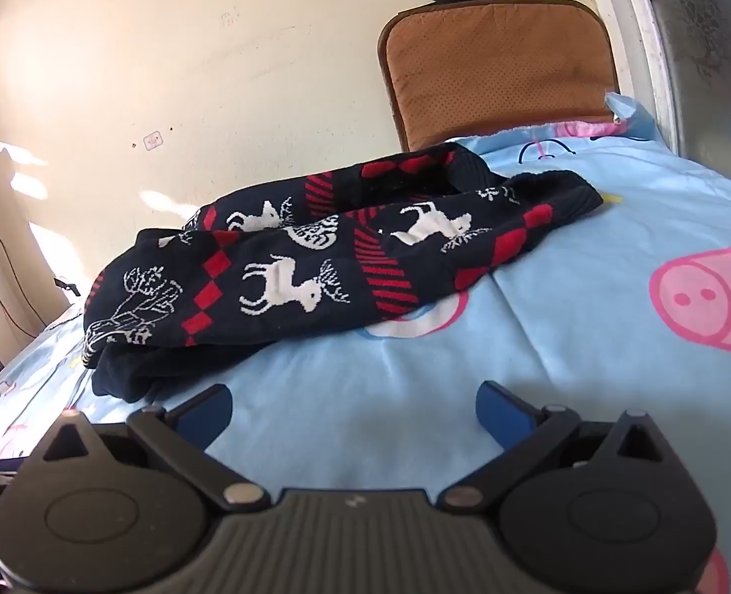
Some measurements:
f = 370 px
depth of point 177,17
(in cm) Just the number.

35

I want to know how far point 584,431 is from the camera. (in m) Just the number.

0.07

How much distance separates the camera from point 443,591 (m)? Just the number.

0.04

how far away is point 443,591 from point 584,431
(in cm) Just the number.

6

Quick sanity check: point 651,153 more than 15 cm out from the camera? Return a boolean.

true

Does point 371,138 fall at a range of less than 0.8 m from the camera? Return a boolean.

true

